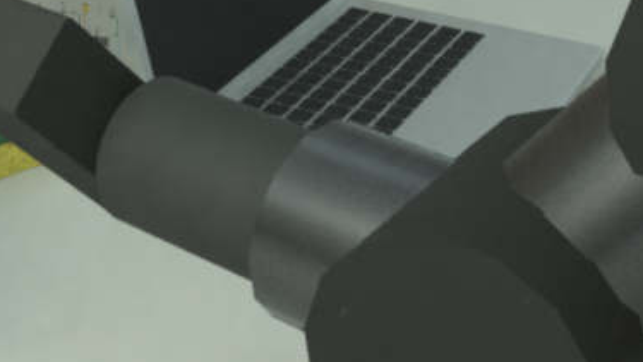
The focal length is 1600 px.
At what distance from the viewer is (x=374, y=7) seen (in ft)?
4.199

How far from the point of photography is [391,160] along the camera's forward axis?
1.510 ft

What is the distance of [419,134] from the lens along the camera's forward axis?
1.085 meters

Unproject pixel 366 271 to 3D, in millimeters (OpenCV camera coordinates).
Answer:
(11, 24, 419)

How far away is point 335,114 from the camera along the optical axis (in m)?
1.104

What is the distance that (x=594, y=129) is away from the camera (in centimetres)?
41.7

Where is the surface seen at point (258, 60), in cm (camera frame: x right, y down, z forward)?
(-4.6, -8.7, 116.0)

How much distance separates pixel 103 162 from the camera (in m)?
0.504

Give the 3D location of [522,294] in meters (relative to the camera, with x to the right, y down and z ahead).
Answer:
(0.049, 0.028, 0.398)

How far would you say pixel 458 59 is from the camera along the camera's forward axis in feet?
3.927

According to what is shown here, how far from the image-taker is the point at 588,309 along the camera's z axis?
40.5 cm

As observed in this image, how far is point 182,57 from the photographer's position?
41.98 inches
